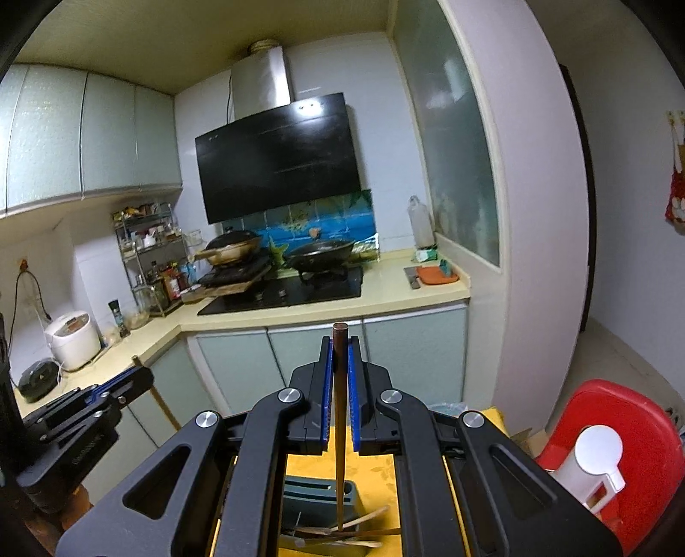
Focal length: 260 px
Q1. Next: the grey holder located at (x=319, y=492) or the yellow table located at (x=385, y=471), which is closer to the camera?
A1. The grey holder

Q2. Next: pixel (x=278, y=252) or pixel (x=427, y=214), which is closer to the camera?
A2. Pixel (x=427, y=214)

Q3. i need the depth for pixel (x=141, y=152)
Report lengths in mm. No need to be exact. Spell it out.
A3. Nine hundred ninety-nine millimetres

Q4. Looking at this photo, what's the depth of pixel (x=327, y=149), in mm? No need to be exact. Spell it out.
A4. One thousand one hundred forty-three millimetres

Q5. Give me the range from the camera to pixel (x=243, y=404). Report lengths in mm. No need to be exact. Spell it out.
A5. One thousand one hundred thirty millimetres

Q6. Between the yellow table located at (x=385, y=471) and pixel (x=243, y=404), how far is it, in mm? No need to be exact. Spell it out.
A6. Nine hundred sixty millimetres

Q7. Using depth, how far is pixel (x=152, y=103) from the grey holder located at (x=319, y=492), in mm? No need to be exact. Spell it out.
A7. One thousand eight hundred eighty-two millimetres

